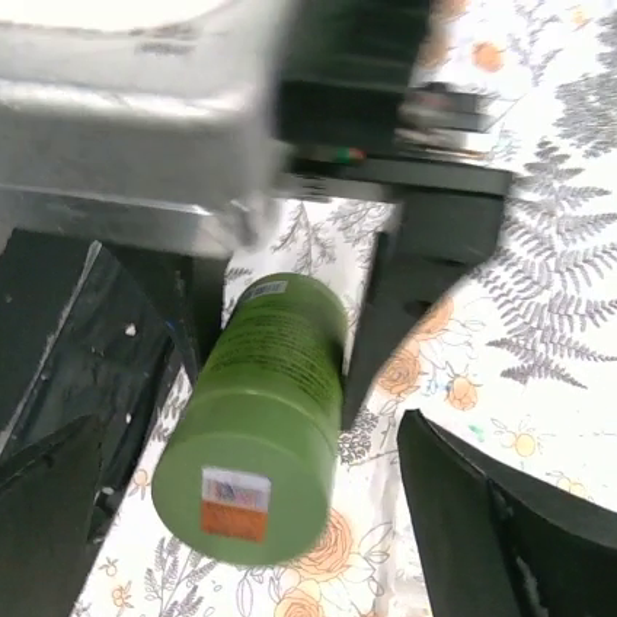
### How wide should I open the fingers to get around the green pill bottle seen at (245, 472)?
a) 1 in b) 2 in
b

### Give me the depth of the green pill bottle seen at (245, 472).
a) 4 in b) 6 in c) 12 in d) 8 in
b

